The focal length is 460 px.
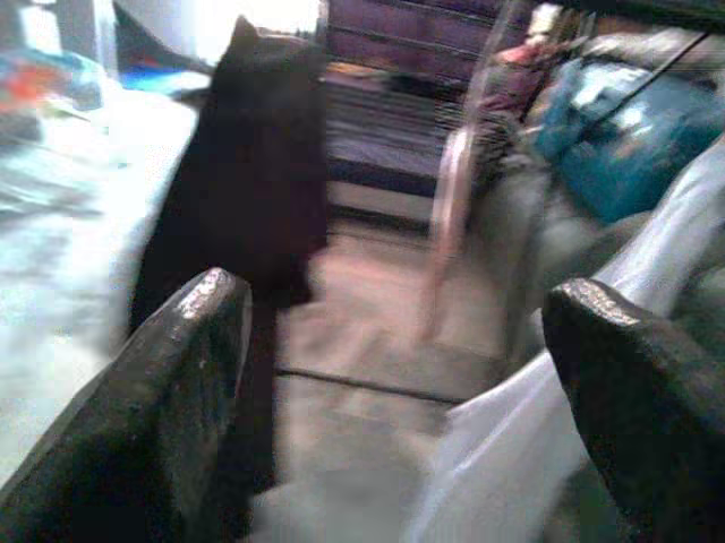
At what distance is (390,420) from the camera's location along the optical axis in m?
0.947

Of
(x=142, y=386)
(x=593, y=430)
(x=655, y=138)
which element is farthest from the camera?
(x=655, y=138)

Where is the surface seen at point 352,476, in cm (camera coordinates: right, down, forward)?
(-1.6, 38.8, 84.2)

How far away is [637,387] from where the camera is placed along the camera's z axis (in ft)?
0.230

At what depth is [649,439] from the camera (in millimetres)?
68

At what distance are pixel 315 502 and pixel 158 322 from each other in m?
0.834

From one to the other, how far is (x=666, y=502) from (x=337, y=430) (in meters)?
0.897

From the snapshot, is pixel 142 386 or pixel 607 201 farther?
pixel 607 201

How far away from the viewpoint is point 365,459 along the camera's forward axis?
34.26 inches

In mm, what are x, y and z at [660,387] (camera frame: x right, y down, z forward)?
(43, 18, 66)

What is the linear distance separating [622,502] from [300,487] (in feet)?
2.735

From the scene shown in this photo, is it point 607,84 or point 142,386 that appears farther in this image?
point 607,84

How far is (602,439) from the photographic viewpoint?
80mm

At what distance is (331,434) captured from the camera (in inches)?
35.45

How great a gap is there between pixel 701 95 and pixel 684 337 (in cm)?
101.0

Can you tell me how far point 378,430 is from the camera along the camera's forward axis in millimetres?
923

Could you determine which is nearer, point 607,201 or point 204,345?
point 204,345

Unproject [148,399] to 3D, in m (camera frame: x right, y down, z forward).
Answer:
(-0.027, 0.017, 0.059)

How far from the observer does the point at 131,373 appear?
63 millimetres

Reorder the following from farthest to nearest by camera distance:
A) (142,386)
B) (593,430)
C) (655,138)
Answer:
(655,138)
(593,430)
(142,386)

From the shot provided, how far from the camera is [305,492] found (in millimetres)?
809
